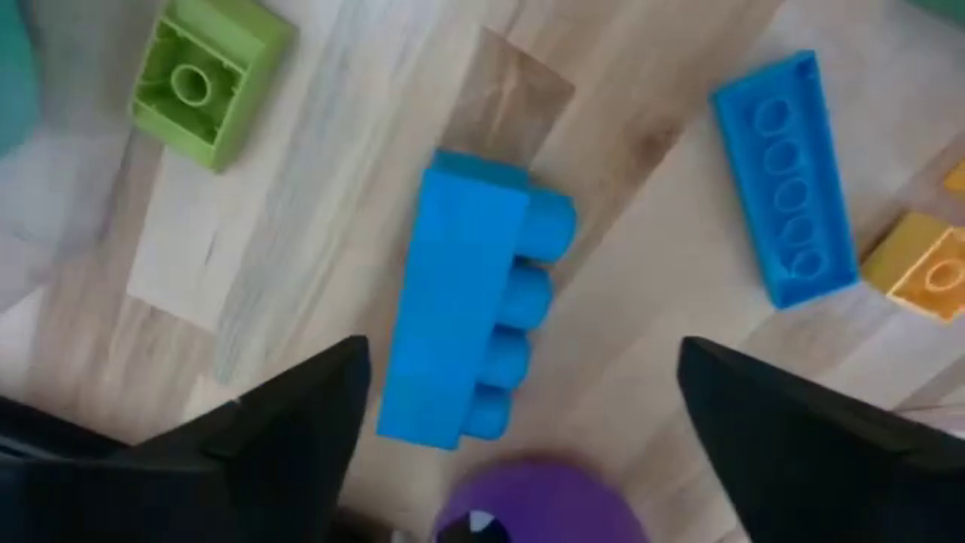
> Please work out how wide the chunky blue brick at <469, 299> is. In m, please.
Probably around 0.057 m.
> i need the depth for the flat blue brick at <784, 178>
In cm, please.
Approximately 17.9 cm.
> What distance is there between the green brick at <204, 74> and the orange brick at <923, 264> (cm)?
Around 26.9 cm, point to point.
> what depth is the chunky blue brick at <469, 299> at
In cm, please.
It's about 18.6 cm away.
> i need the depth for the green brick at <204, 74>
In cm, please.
16.1 cm, roughly.
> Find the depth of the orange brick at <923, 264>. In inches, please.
Depth: 7.3 in.
